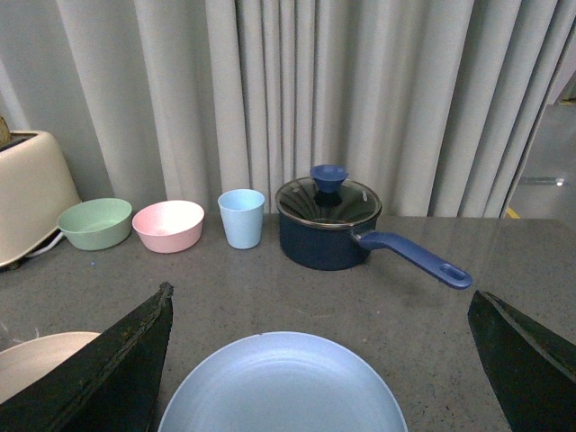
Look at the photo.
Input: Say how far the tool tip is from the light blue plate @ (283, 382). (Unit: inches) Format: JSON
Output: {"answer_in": 12.5}
